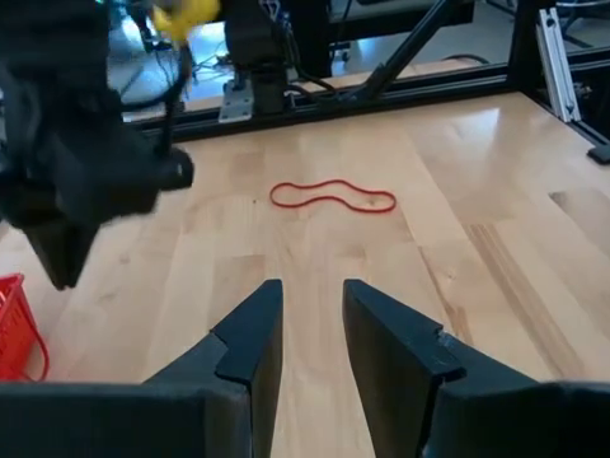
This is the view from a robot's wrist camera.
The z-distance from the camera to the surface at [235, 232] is 43 cm.
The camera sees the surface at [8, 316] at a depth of 30 cm.
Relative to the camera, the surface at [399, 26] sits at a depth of 87 cm.
